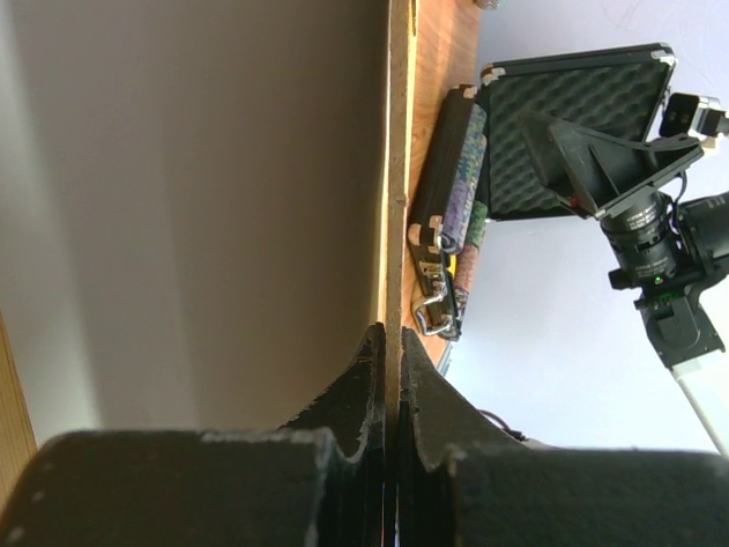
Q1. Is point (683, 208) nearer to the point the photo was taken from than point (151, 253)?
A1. no

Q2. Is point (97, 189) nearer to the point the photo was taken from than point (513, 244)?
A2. yes

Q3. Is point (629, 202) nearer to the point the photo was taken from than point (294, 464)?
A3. no

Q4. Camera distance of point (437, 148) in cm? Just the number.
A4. 52.3

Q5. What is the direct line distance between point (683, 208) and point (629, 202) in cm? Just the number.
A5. 7.2

